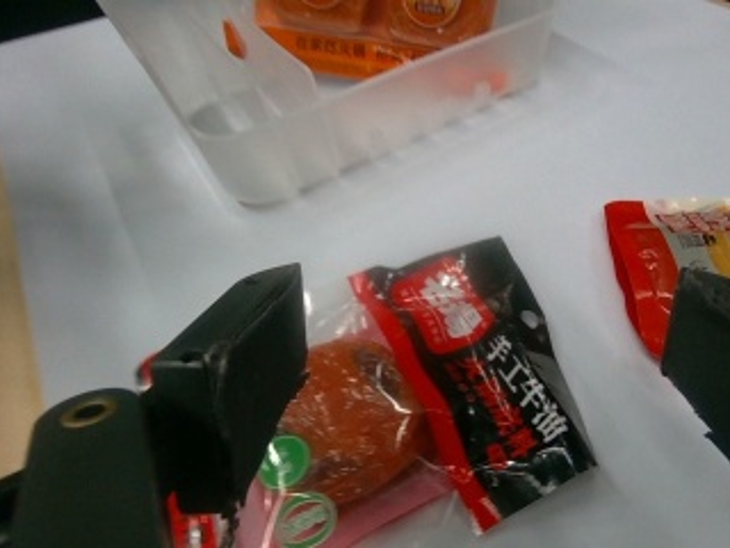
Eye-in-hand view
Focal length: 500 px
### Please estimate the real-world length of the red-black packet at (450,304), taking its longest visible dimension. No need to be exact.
Roughly 0.10 m

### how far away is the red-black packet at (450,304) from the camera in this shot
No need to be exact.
Roughly 0.21 m

